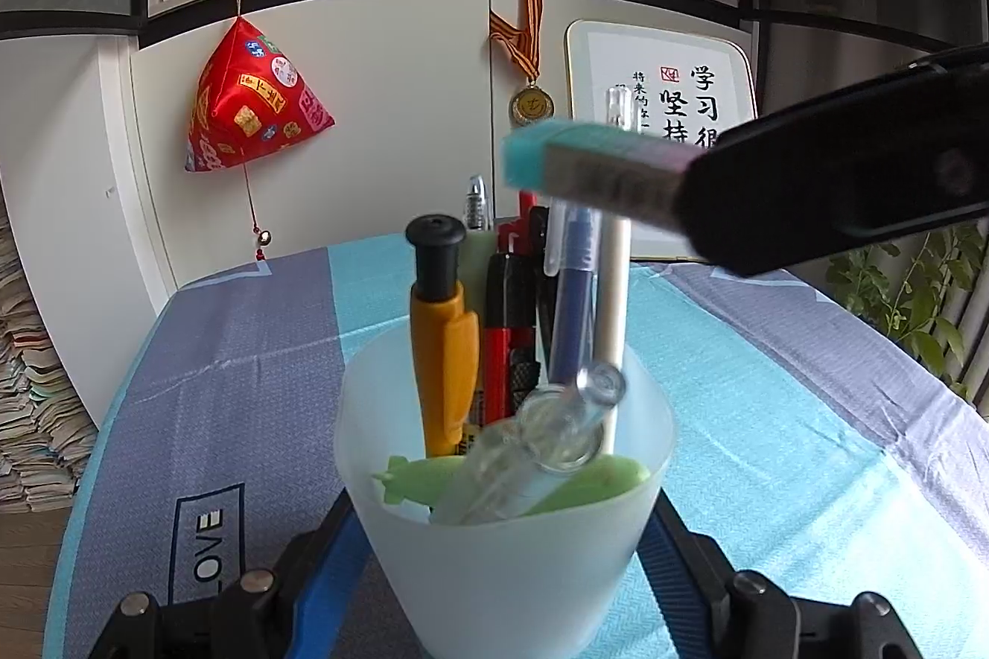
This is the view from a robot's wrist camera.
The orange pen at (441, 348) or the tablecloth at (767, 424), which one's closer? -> the orange pen
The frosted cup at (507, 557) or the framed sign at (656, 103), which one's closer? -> the frosted cup
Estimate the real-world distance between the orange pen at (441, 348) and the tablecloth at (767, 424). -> ~8 in
